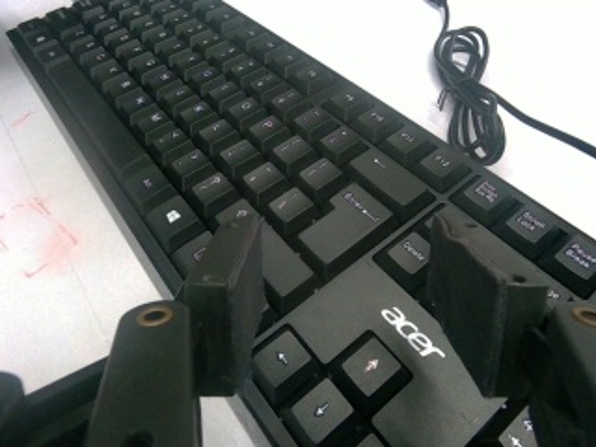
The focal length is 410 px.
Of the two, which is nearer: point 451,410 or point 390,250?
point 451,410

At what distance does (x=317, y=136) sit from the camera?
0.18 meters

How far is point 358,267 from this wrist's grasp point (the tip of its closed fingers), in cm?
3.3

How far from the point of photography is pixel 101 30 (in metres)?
0.26

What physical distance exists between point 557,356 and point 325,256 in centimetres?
8.7

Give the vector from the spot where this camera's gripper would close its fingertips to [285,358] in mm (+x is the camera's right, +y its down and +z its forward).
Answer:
(-16, 35, 12)

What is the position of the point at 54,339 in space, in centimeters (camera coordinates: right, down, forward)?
(-9.1, 4.4, 15.3)

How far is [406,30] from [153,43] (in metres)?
0.16

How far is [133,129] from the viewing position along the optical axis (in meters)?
0.20

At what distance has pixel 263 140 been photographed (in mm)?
180

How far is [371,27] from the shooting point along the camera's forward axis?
0.909 feet

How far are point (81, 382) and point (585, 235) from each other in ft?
0.52

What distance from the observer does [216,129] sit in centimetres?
18.7

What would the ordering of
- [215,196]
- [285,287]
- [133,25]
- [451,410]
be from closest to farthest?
[451,410], [285,287], [215,196], [133,25]

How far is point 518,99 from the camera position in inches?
8.72

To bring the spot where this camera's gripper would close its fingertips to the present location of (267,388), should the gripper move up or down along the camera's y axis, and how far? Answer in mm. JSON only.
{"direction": "down", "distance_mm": 43}

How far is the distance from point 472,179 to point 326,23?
0.18m

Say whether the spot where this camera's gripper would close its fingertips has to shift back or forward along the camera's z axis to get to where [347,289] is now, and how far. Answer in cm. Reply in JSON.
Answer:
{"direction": "forward", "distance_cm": 2.6}

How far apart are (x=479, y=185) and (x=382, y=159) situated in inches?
1.55

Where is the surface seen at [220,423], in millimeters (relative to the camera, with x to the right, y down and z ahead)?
(-25, 65, 131)

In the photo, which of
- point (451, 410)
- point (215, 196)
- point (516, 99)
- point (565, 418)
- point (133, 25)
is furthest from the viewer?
point (133, 25)

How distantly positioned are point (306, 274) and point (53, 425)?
0.293 feet

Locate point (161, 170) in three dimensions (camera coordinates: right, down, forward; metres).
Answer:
(-0.061, -0.024, 0.184)

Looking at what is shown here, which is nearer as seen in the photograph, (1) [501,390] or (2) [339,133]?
(1) [501,390]

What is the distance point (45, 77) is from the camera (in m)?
0.24

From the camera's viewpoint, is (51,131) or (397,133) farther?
(51,131)

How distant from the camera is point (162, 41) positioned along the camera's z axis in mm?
239
